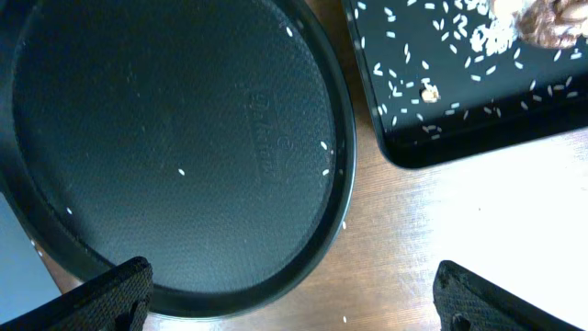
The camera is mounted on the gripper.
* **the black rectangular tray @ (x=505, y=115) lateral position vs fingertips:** right 0.166 m
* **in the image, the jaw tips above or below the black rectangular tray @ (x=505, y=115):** below
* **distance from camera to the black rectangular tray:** 0.230 m
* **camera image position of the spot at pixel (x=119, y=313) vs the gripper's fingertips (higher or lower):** lower
